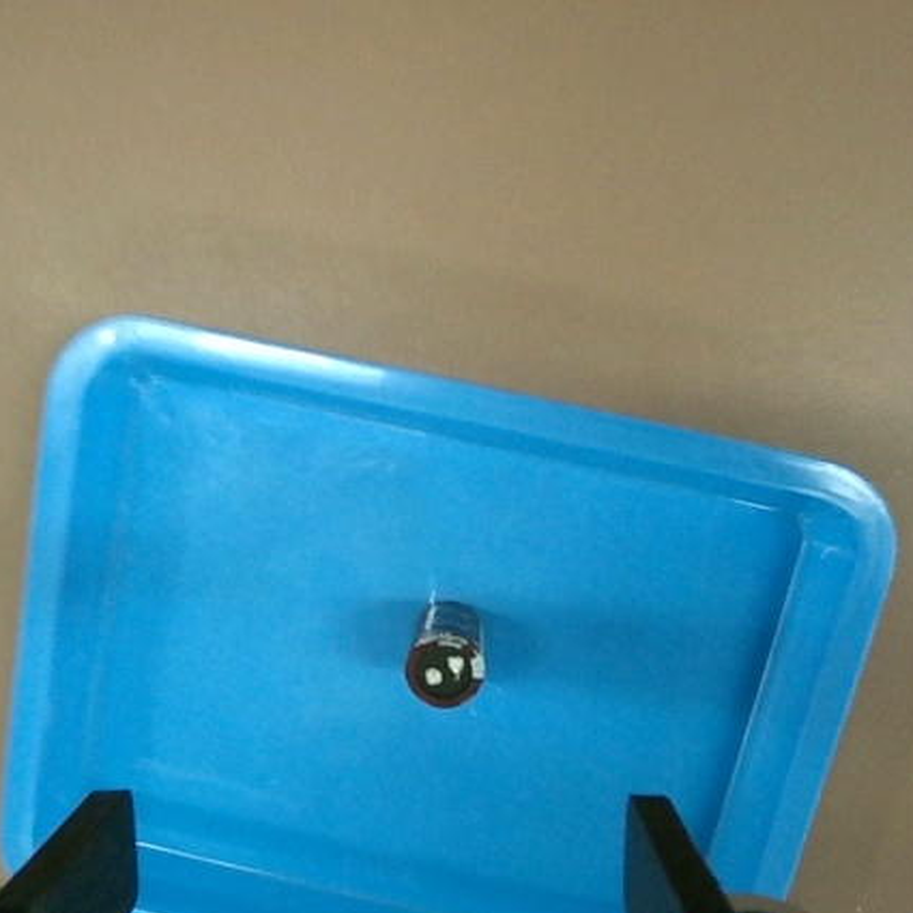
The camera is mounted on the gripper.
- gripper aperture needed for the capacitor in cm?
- 2.7 centimetres
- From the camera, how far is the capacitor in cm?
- 31.2 centimetres
